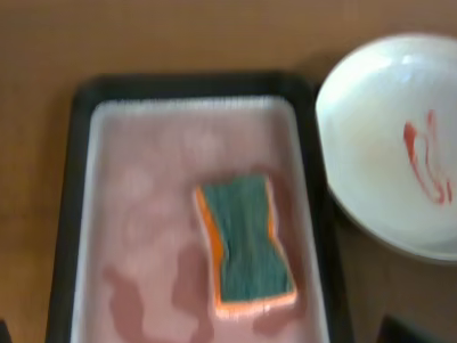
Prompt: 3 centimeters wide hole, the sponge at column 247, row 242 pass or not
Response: no

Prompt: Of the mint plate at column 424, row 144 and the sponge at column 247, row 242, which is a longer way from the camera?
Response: the mint plate

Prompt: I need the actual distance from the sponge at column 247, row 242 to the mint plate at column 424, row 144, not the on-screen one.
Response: about 17.8 centimeters

